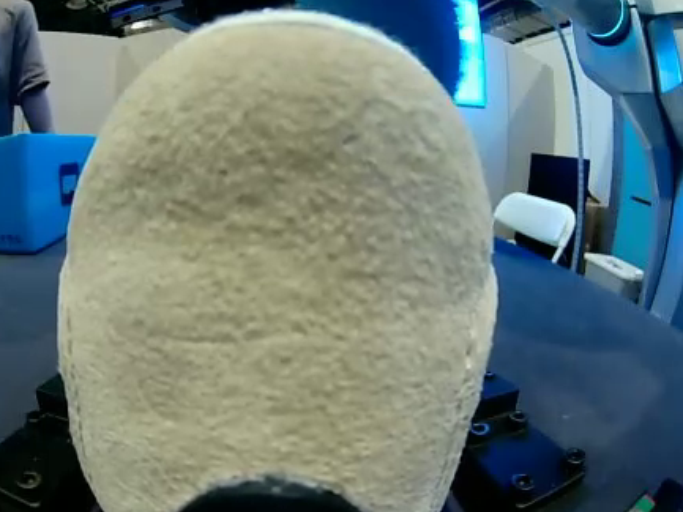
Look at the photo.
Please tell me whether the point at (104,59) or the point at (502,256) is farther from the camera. point at (104,59)
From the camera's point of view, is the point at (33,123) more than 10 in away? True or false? True.
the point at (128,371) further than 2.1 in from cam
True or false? False.
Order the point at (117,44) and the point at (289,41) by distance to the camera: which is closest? point at (289,41)
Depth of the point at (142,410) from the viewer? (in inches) 1.4
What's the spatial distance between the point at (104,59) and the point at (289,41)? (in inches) 113.9
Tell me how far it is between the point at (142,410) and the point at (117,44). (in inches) 118.9
